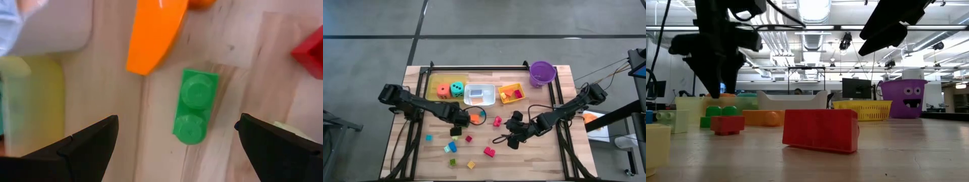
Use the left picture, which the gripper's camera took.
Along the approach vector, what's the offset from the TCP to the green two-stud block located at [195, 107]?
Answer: 0.8 inches
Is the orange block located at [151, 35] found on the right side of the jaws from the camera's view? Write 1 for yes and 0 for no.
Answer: 0
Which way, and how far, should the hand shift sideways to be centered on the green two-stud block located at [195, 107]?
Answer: 0.6 inches to the right
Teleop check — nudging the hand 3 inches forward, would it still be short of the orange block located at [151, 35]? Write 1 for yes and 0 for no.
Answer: 0
